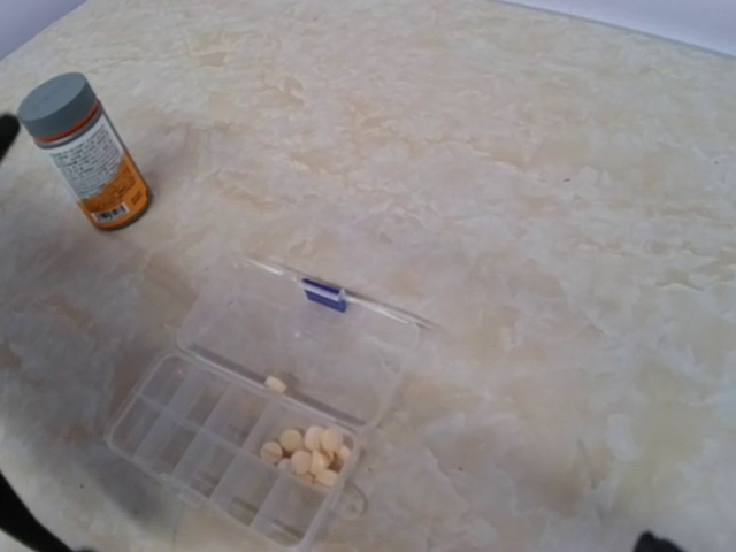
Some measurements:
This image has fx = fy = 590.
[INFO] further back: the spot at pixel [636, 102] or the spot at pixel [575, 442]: The spot at pixel [636, 102]
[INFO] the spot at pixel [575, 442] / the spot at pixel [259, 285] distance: 20.6 cm
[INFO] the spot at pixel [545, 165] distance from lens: 39.2 cm
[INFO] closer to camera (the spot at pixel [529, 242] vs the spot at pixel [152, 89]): The spot at pixel [529, 242]
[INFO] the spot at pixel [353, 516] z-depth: 26.7 cm
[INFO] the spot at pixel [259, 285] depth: 36.3 cm
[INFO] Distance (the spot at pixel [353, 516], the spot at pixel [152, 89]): 44.7 cm
